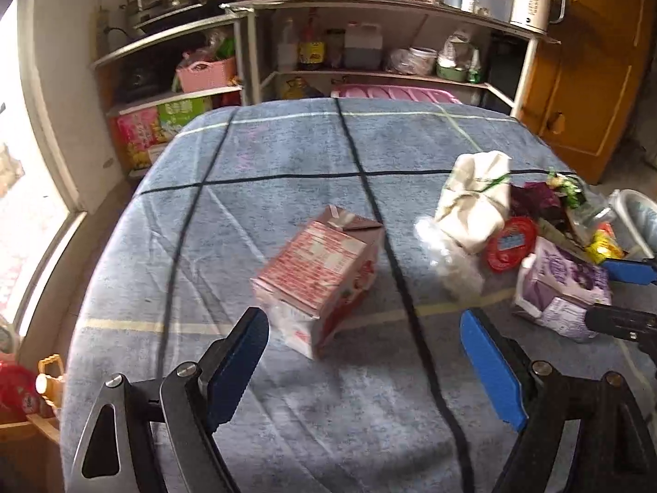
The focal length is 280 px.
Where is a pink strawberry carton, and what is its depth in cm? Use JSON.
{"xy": [319, 277], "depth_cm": 12.9}
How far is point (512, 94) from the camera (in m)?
1.029
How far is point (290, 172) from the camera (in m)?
0.274
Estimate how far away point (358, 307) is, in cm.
17.6
